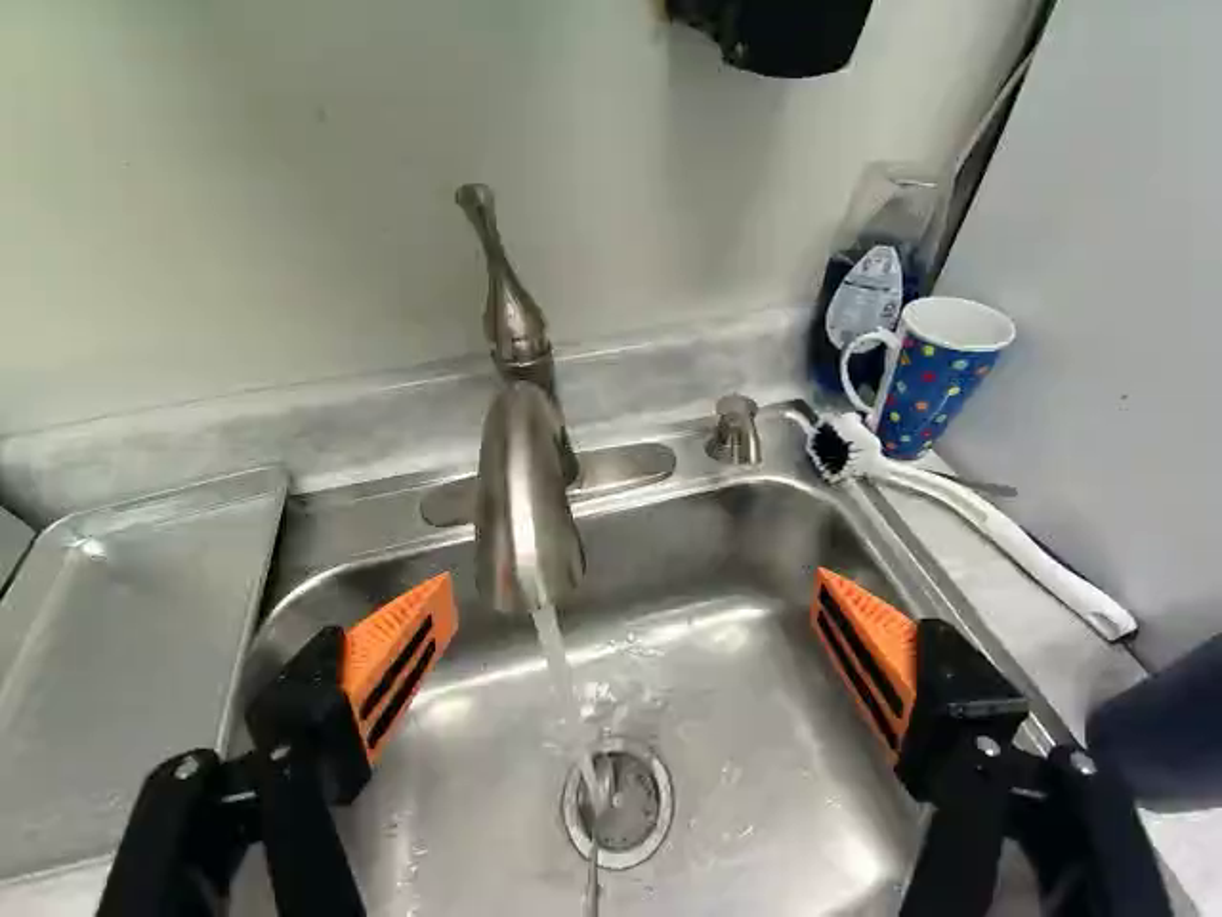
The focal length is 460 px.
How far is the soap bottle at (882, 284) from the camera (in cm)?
41.6
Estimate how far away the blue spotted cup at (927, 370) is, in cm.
41.0
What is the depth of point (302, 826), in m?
0.088
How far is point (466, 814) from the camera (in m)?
0.458
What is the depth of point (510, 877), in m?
0.428
